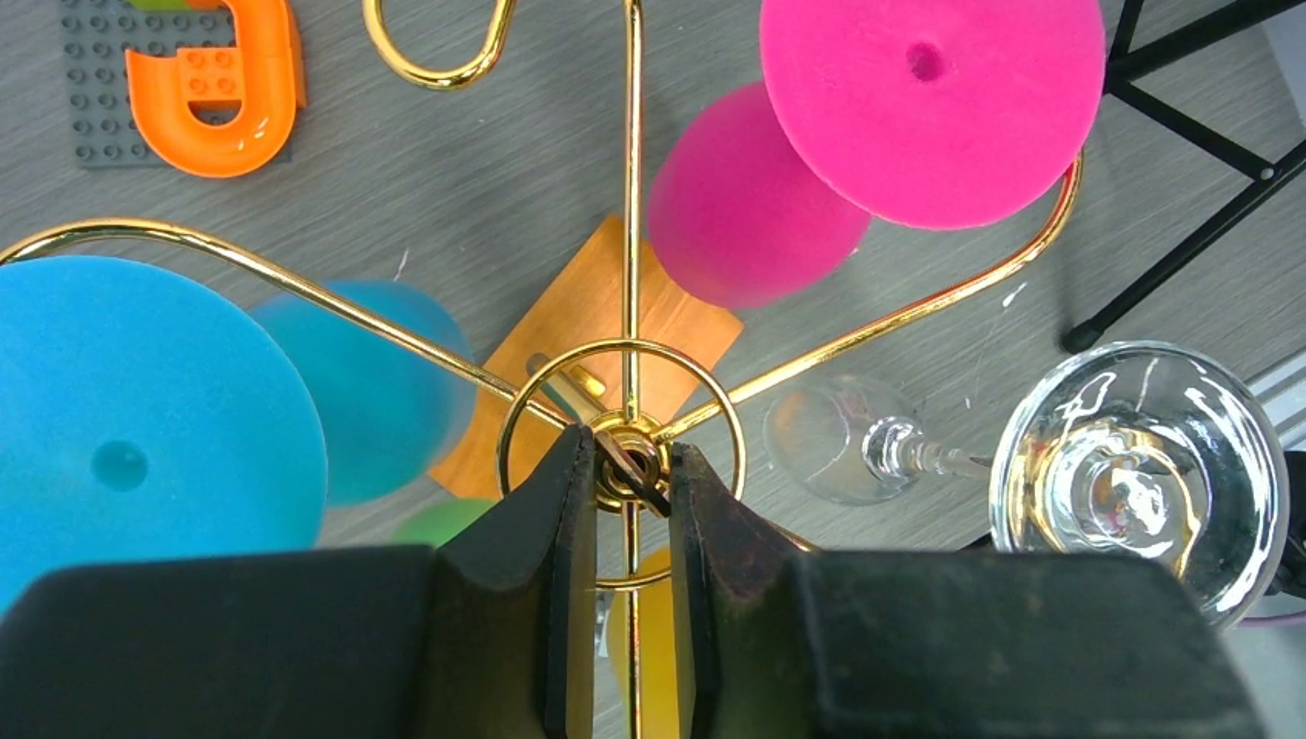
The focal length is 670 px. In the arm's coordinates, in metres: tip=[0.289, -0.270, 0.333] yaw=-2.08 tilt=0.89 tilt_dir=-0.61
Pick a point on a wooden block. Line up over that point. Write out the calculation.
Wooden block: pixel (573, 316)
Where the gripper would land: (636, 451)
Offset right in the image ≈ -0.013 m
Offset up in the image ≈ 0.059 m
Image right, in the arm's axes = (cos(yaw), sin(yaw)) = (cos(-2.08), sin(-2.08)) = (-0.487, -0.873)
Image up, in the arm's axes = (-sin(yaw), cos(yaw)) = (0.873, -0.487)
Move = offset right × image right + offset up × image up = -0.013 × (-0.487, -0.873) + 0.059 × (0.873, -0.487) = (0.058, -0.017) m
Goal = tip + move = (0.289, -0.270) + (0.058, -0.017) = (0.347, -0.287) m
Length of the move = √(0.058² + (-0.017)²) = 0.060 m
Lined up to begin with (within 0.02 m)? 0.060 ≥ 0.02, so no
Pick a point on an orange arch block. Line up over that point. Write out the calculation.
Orange arch block: pixel (247, 76)
Where the gripper would land: (636, 451)
Offset right in the image ≈ -0.216 m
Offset up in the image ≈ 0.207 m
Image right, in the arm's axes = (cos(yaw), sin(yaw)) = (cos(-2.08), sin(-2.08)) = (-0.487, -0.873)
Image up, in the arm's axes = (-sin(yaw), cos(yaw)) = (0.873, -0.487)
Move = offset right × image right + offset up × image up = -0.216 × (-0.487, -0.873) + 0.207 × (0.873, -0.487) = (0.286, 0.088) m
Goal = tip + move = (0.289, -0.270) + (0.286, 0.088) = (0.575, -0.182) m
Length of the move = √(0.286² + 0.088²) = 0.299 m
Lined up to begin with (within 0.02 m)? 0.299 ≥ 0.02, so no
